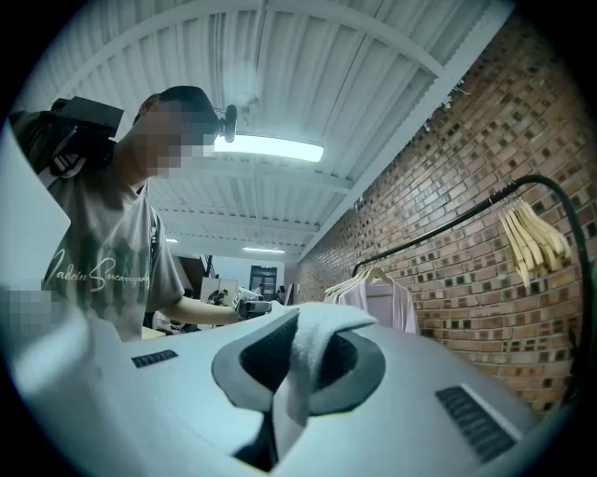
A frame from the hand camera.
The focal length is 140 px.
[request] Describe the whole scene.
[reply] A person in a cap and a printed T-shirt stands on the left in a room with a white corrugated ceiling and bright strip lights. A strip of pale fabric lies across the dark grey and black part of the gripper in the foreground. On the right, a black clothes rack with hangers and a light-coloured garment stands beside a brick wall.
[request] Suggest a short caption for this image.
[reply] Gripper's view of a person near a clothes rack
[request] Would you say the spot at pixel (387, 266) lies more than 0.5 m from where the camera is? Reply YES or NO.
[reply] YES
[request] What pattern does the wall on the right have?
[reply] Brickwork in mixed brown tones
